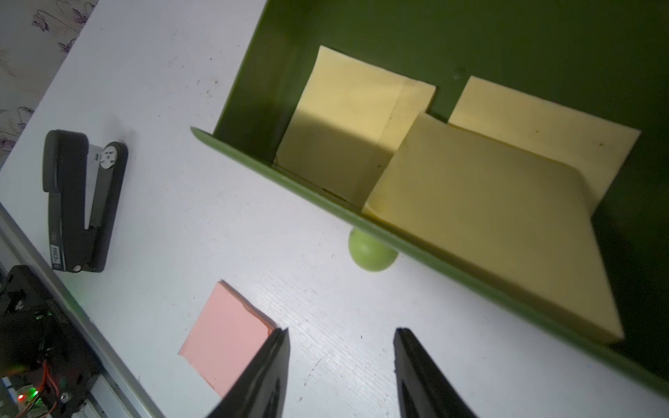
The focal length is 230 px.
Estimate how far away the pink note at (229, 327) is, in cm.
22.5
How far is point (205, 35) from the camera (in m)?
0.29
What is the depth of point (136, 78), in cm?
31.2
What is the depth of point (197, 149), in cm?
26.8
